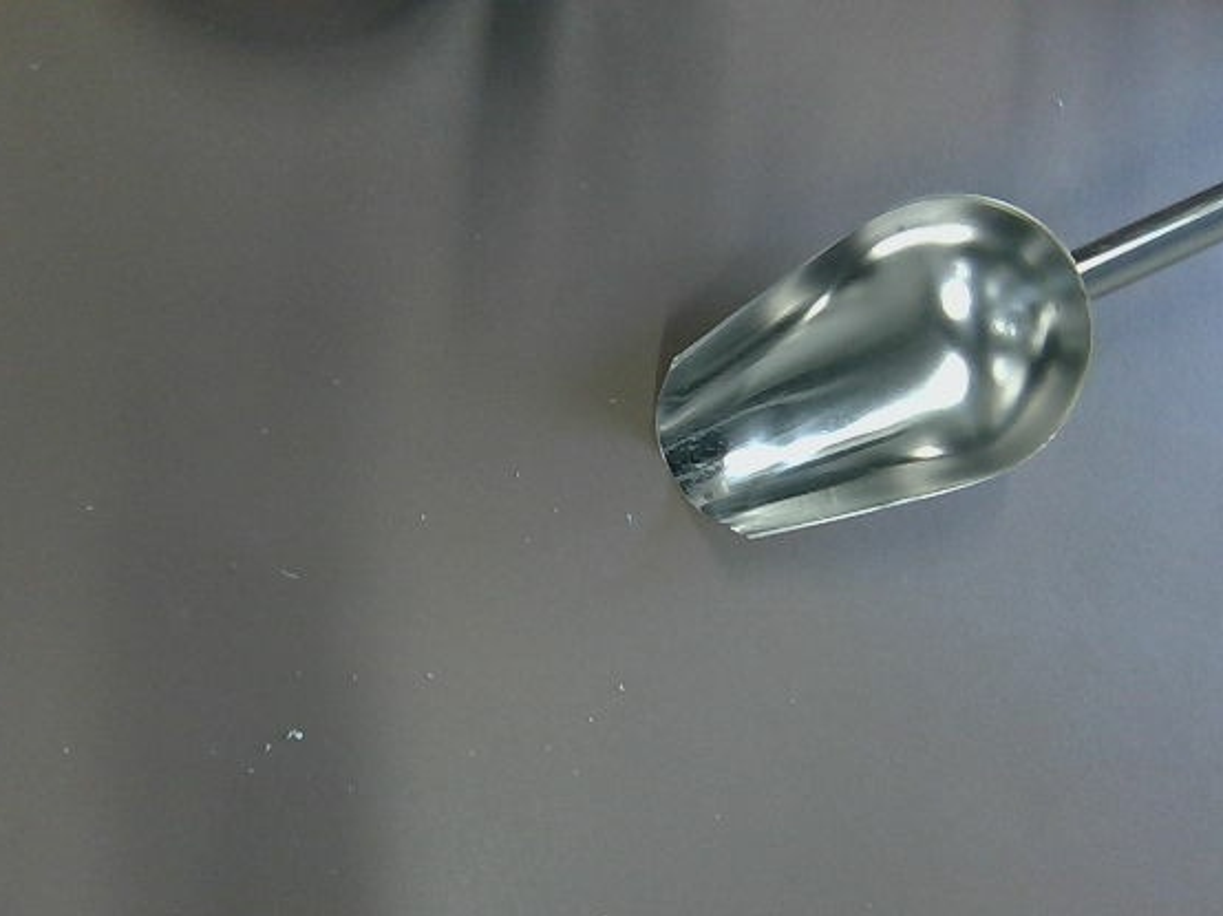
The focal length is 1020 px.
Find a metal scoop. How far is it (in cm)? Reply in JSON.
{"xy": [879, 367], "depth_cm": 35.3}
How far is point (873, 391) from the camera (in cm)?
35.5
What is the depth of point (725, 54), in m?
0.373
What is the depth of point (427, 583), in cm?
37.1
